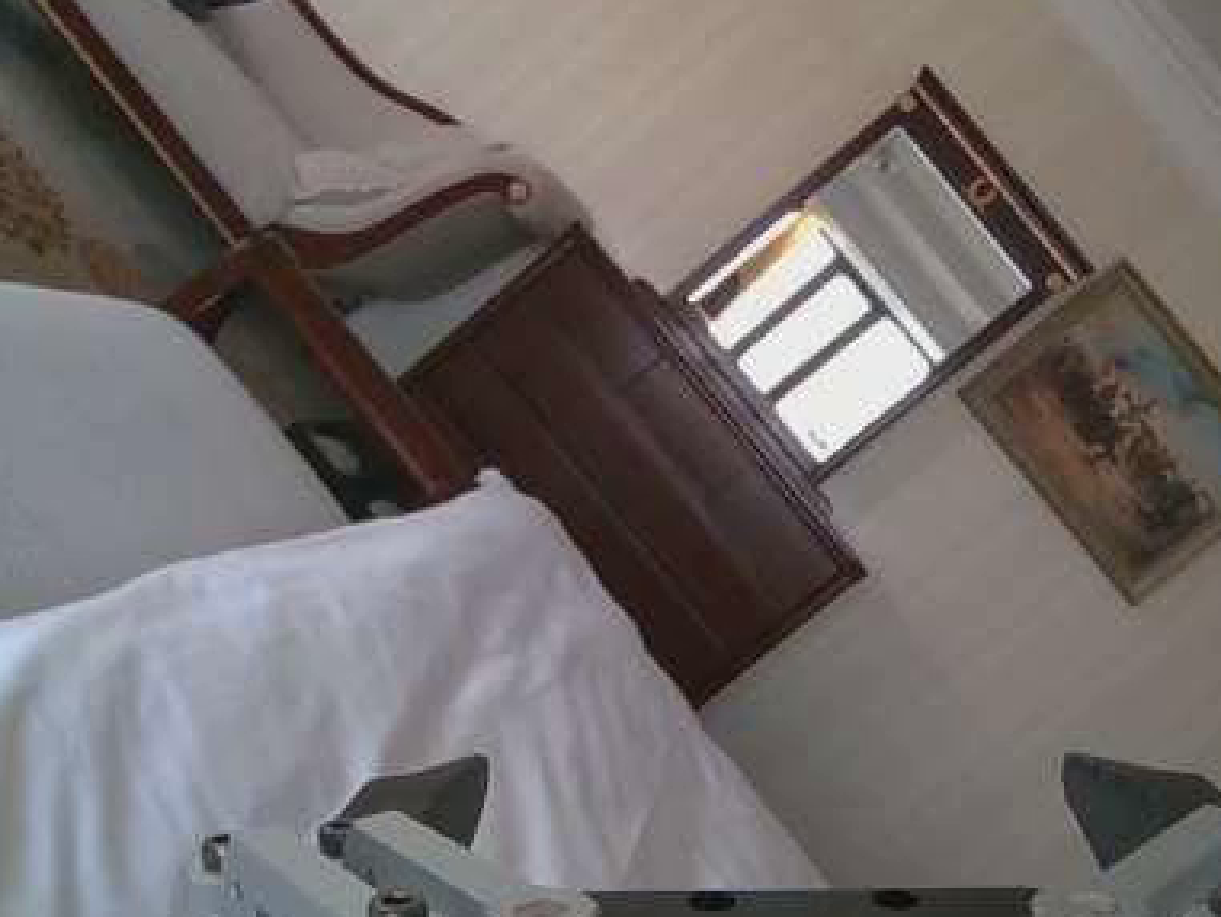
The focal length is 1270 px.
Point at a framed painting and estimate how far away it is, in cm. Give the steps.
Pixel: (1107, 408)
Opposite edges: (1038, 322), (1216, 537)
Size in the image = √((1216 − 1038)² + (537 − 322)²) = 279 px
Actual size ≈ 81.2 cm
Depth = focal length × actual size / size in the image = 1270 × 81.2 / 279 = 369.6 cm
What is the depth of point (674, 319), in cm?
345.5
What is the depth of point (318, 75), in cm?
361.3
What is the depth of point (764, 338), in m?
3.67
